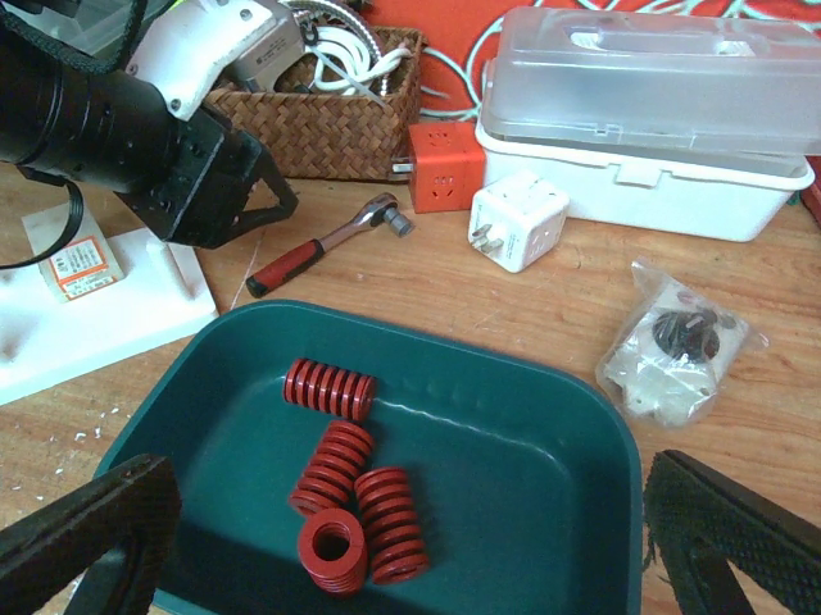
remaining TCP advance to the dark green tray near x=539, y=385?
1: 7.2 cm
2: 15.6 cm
2
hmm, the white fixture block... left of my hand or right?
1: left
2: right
1
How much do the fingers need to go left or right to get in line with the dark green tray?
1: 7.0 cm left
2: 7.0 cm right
2
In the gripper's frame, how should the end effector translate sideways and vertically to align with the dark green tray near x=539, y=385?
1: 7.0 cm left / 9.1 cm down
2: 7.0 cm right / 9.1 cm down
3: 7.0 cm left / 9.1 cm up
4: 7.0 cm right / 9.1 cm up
2
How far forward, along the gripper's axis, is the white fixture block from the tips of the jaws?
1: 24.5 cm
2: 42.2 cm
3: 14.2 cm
1
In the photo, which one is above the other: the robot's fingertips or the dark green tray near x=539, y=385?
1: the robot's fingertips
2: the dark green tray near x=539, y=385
2
